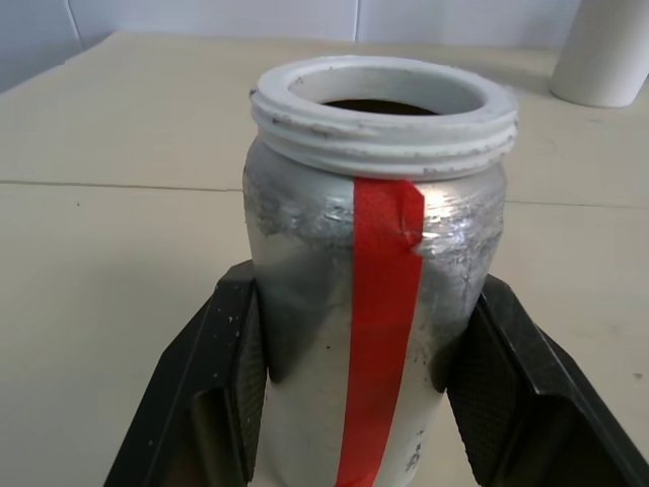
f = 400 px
<question>What's the depth of the small open jar @ (377, 305) in this frame? No need to be exact.</question>
<answer>6 cm</answer>
<question>I want to know how far the point at (209, 345) is from the camera. No need to be exact.</question>
<answer>6 cm</answer>
<question>The small open jar @ (377, 305) from the point at (458, 327), distance? No need to be exact.</question>
<answer>2 cm</answer>
<question>What's the depth of the point at (398, 438) in this frame? No need to be exact.</question>
<answer>8 cm</answer>
<question>Estimate the camera's range to the point at (288, 300). No need to be exact.</question>
<answer>7 cm</answer>
<question>How much distance separates the camera from the point at (478, 325)? No need to be exact.</question>
<answer>7 cm</answer>
